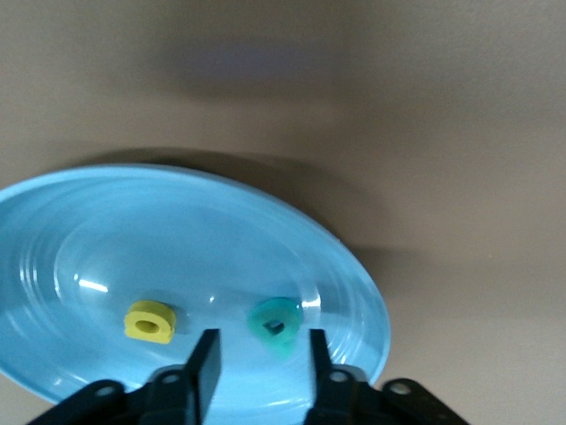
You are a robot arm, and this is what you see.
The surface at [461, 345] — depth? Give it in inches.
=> 7.9
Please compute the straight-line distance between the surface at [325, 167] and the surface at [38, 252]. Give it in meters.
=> 0.134
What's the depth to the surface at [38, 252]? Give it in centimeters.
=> 15.6
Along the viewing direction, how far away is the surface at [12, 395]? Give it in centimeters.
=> 25.2
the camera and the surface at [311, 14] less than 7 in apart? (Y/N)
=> Y
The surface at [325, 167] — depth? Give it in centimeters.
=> 13.5
